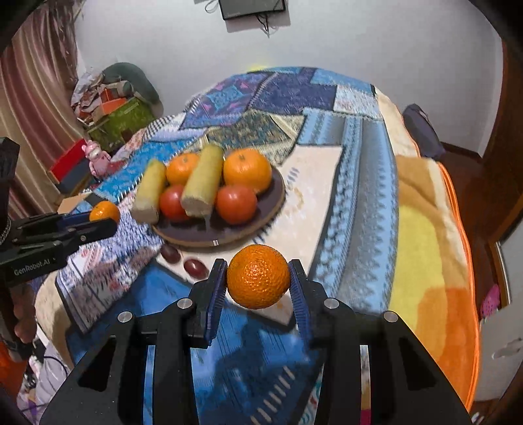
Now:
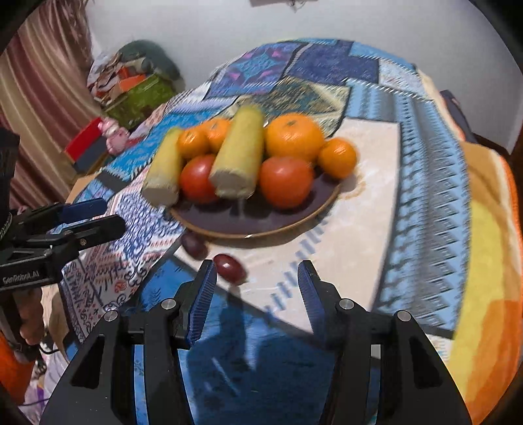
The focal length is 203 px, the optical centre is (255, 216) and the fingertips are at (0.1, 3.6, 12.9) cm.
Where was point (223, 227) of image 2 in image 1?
[192, 238]
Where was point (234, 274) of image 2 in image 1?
[199, 272]
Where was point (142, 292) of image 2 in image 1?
[132, 290]
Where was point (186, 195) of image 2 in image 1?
[164, 215]
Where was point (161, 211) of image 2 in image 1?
[145, 228]
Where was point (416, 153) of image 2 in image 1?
[352, 171]
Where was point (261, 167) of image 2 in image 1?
[217, 194]
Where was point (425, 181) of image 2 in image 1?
[356, 194]
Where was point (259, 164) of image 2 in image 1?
[216, 191]
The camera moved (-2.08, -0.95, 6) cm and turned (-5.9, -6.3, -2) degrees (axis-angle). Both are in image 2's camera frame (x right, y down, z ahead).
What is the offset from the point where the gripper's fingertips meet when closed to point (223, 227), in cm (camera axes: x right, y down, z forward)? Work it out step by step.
Match in image 1: (192, 238)
Lens distortion: too large to triangulate
Depth: about 17.0 cm
Right of the camera = (x - centre x) * depth / focal length = (223 - 255) * 17.0 / 203 = -2.7 cm
Down from the camera = (y - centre y) * depth / focal length = (227 - 216) * 17.0 / 203 = 0.9 cm
From the fingertips = (right, down, depth) - fingertips = (-2.7, 0.9, 17.0) - (0.1, 3.6, 12.9) = (-2.8, -2.7, 4.1) cm
Between the fingers? no
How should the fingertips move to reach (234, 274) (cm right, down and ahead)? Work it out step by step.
Match in image 1: (199, 272)
Lens distortion: small
Corrected for the turn = (199, 272) rotated by (5.9, 6.3, 2) degrees = (222, 247)
Shift in y = 247 - 274 = -27 px
Pixels from centre = 247 - 216 = 31 px
Depth = (focal length * move down - pixels from centre * move ahead) / shift = (203 * (-0.95) - 31 * 6) / (-27) = (-192.85 - 186) / (-27) = -378.85 / (-27) = 14.0 cm
Right of the camera = (x - centre x) * depth / focal length = (234 - 255) * 14.0 / 203 = -1.4 cm
Down from the camera = (y - centre y) * depth / focal length = (274 - 216) * 14.0 / 203 = 4.0 cm
From the fingertips = (right, down, depth) - fingertips = (-1.4, 4.0, 14.0) - (0.1, 3.6, 12.9) = (-1.5, 0.4, 1.1) cm
Between the fingers? maybe
